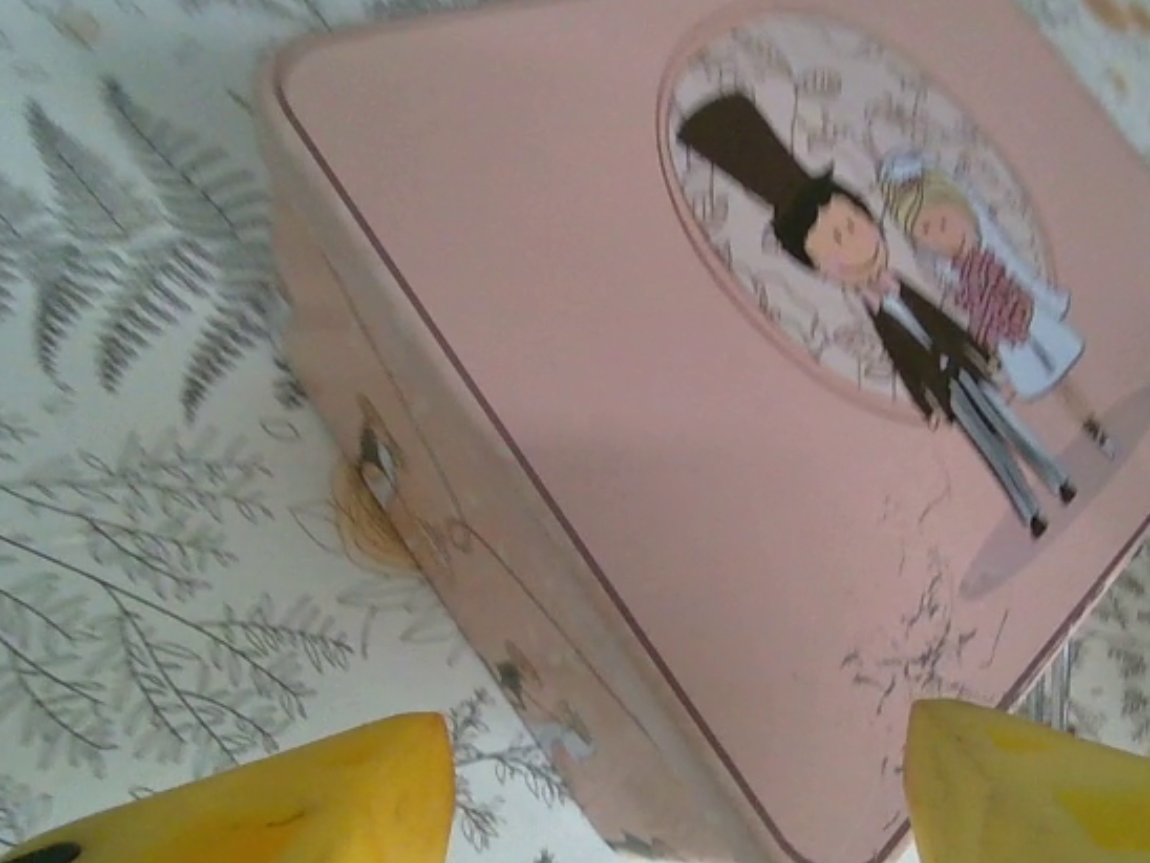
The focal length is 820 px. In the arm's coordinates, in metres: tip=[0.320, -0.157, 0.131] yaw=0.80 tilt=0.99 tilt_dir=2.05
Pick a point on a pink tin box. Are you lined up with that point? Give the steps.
Pink tin box: at (762, 341)
Going straight down, the gripper lands at: (587, 772)
Gap right in the image ~ 0.033 m
Gap up in the image ~ 0.082 m
Image right, in the arm's axes = (cos(yaw), sin(yaw)) = (cos(0.80), sin(0.80)) = (0.697, 0.717)
Image up, in the arm's axes = (-sin(yaw), cos(yaw)) = (-0.717, 0.697)
Move = gap right * image right + gap up * image up = 0.033 * (0.697, 0.717) + 0.082 * (-0.717, 0.697) = (-0.036, 0.081) m
Target = tip + move = (0.320, -0.157) + (-0.036, 0.081) = (0.284, -0.076) m
Distance to move = sqrt((-0.036)**2 + 0.081**2) = 0.089 m
Lined up (within 0.02 m)? 0.089 >= 0.02, so no
